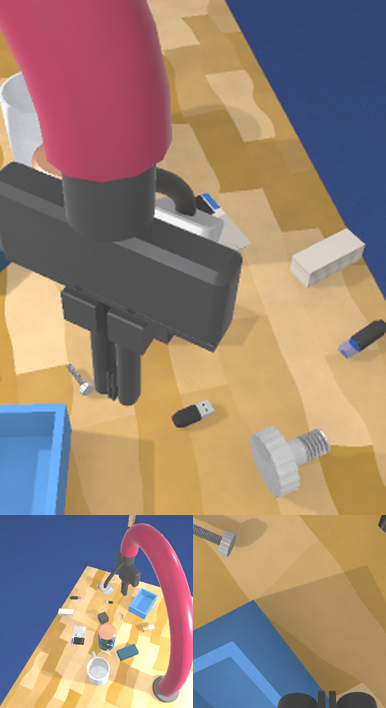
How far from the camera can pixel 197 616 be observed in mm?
193

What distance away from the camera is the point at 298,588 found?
0.174 meters

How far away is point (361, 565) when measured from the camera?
16.2 centimetres

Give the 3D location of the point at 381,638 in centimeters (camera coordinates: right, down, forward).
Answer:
(5.5, 1.6, 18.3)

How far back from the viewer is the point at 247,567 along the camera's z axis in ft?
0.565

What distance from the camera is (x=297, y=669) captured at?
19.1 cm

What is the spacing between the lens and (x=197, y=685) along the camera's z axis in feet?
0.719

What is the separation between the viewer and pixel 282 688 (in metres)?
0.167

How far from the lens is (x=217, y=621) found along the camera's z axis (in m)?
0.187

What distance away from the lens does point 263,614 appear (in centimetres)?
18.5

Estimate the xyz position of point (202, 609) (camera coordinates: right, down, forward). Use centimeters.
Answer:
(-5.0, -0.1, 19.0)
